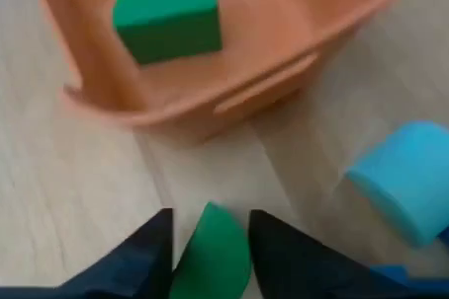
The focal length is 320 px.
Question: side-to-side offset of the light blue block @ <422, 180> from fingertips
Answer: It comes to 2.7 in right.

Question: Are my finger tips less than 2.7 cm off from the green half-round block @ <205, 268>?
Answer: yes

